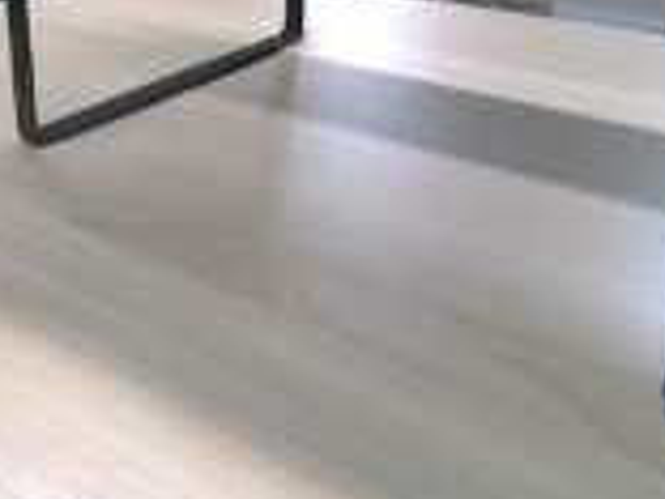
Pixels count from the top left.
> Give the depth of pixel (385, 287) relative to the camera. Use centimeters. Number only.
31.7
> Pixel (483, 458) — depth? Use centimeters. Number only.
25.2
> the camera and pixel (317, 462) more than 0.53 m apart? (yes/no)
No.
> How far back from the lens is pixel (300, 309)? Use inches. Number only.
11.9
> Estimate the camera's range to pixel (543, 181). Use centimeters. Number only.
39.5
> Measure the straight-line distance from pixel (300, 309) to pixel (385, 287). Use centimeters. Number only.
3.1
